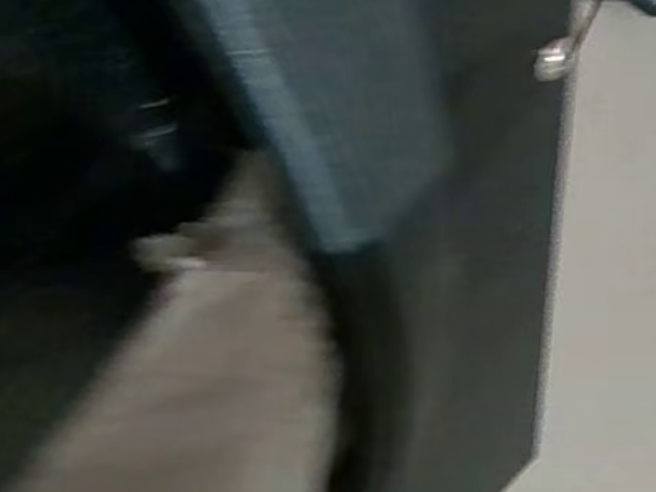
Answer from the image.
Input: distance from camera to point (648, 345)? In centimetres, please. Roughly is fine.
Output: 42 cm.
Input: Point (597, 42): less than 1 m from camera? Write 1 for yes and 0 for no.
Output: 1
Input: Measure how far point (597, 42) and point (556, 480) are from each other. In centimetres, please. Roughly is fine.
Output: 23 cm.
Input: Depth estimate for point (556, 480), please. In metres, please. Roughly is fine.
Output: 0.45 m.
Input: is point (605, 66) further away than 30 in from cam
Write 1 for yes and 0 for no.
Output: 0
